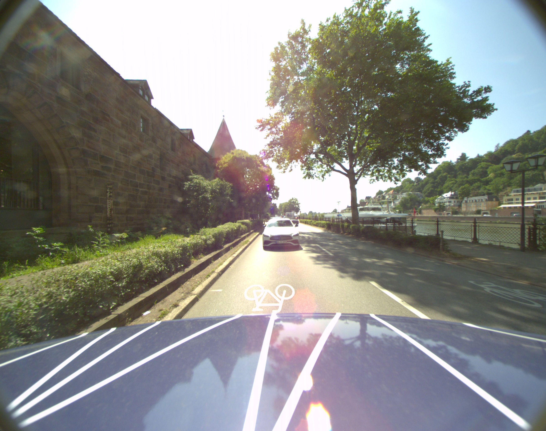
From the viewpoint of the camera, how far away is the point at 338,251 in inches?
359

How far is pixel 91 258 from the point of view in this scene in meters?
6.51

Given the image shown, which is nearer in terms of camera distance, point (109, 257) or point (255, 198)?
point (109, 257)

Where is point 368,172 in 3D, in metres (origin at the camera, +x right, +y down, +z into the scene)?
(11.64, -5.58, 23.71)

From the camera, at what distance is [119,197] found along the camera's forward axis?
10523 mm

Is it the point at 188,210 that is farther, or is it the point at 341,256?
the point at 188,210

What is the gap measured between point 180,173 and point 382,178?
2443 cm

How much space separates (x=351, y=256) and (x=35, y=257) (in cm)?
1052

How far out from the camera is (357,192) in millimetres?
19601

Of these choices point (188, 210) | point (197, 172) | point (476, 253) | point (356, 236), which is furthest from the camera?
point (197, 172)

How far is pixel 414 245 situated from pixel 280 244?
6007 mm

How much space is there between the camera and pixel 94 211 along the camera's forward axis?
9.04 m

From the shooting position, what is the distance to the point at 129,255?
24.8 feet

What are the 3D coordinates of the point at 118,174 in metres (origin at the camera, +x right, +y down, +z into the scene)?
(-8.47, -2.35, 10.42)

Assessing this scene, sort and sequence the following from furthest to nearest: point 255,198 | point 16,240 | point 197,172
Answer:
1. point 255,198
2. point 197,172
3. point 16,240

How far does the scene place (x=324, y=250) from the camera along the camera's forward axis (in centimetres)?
909

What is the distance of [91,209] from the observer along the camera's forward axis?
8923 millimetres

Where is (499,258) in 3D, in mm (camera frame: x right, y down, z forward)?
(8591, 1544, 7322)

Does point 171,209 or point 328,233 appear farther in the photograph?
point 328,233

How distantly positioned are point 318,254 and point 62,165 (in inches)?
441

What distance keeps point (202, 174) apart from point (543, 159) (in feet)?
80.5

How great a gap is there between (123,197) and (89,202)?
83.3 inches

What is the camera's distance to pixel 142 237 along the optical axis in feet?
36.0
